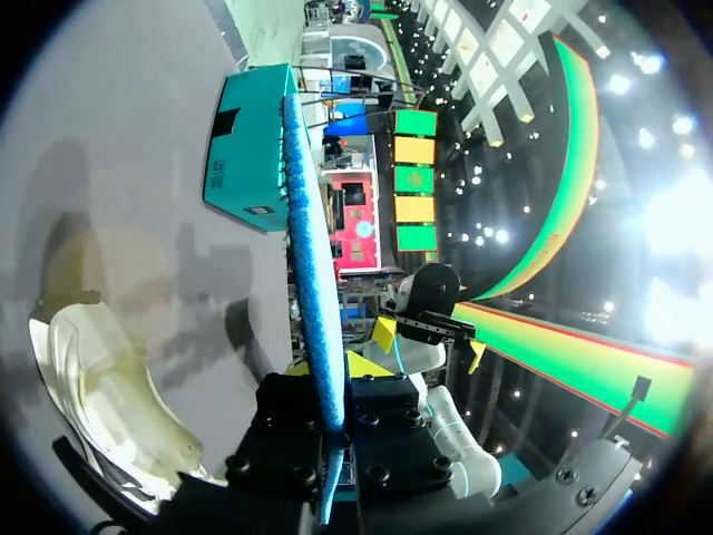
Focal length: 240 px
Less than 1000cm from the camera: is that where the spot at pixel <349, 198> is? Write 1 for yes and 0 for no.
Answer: 1
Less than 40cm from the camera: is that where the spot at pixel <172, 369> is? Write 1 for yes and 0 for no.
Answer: 1
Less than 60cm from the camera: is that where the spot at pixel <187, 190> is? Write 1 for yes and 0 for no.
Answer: 1
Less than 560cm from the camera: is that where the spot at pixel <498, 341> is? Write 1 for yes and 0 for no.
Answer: 1
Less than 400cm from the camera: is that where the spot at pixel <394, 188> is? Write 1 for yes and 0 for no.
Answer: 0
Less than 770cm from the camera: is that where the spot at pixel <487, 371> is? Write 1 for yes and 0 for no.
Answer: 1
